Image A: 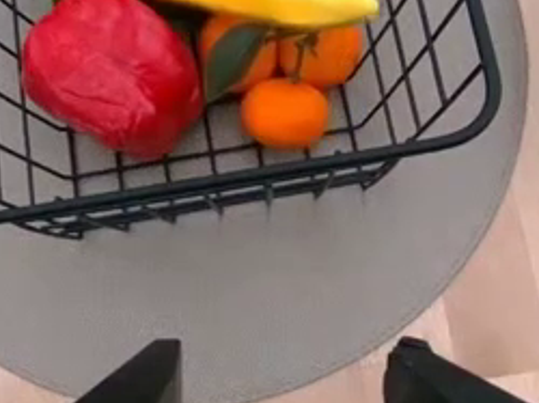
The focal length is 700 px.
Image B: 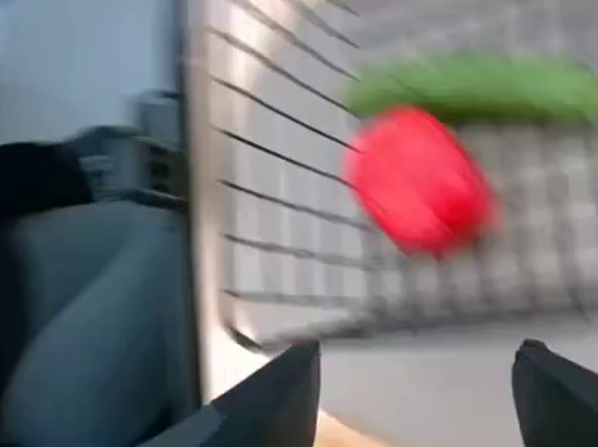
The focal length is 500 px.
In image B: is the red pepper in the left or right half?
right
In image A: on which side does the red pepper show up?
left
